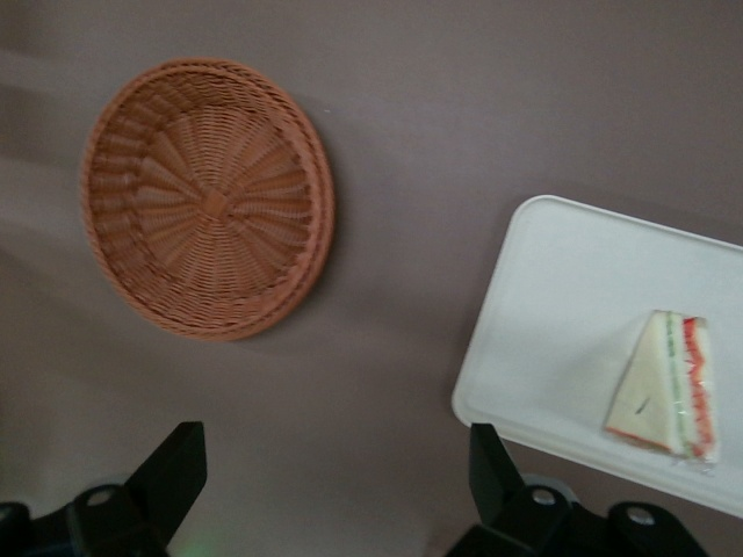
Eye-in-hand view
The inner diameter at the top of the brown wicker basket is 10.7 inches.
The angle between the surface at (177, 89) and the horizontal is 60 degrees.
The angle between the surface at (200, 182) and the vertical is 88 degrees.
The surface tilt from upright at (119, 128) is 28 degrees.
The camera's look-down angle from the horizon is 77 degrees.
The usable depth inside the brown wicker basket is 1.9 inches.
